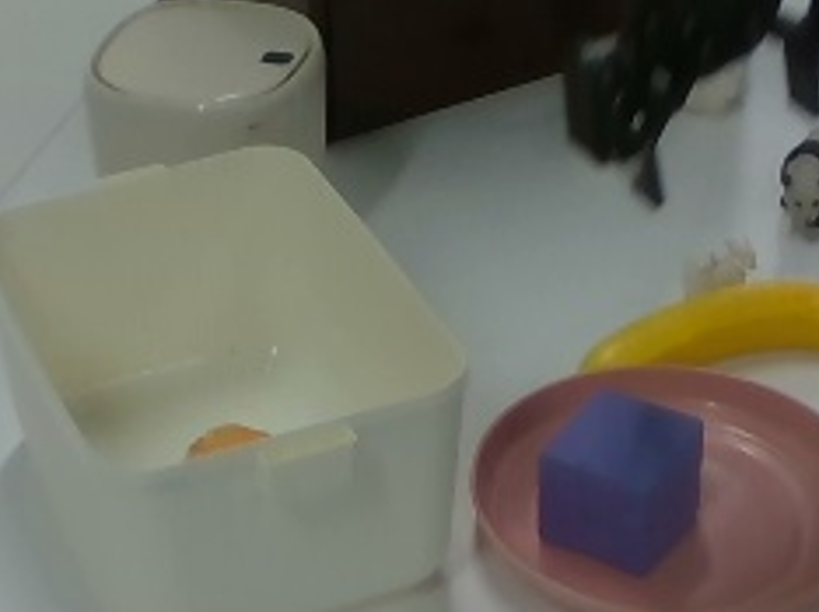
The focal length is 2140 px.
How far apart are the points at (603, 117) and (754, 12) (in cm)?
8.2
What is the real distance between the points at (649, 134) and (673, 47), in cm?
4.5
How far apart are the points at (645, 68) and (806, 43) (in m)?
0.078
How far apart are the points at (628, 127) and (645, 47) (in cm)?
4.7
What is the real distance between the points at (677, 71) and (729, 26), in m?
0.033
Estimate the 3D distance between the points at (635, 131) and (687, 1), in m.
0.079
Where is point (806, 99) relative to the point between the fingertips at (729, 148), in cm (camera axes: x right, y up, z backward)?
3.7, 2.4, 0.4
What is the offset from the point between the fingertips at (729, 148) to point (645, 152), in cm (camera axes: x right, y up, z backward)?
-4.9, -0.5, 4.1
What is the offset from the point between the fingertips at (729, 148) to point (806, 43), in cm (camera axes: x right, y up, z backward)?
2.8, 4.6, 3.7
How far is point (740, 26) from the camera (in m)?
0.986
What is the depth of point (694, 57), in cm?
97.3
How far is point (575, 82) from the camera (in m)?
0.985
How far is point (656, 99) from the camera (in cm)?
98.9
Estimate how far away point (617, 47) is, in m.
0.970
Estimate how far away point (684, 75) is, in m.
0.980
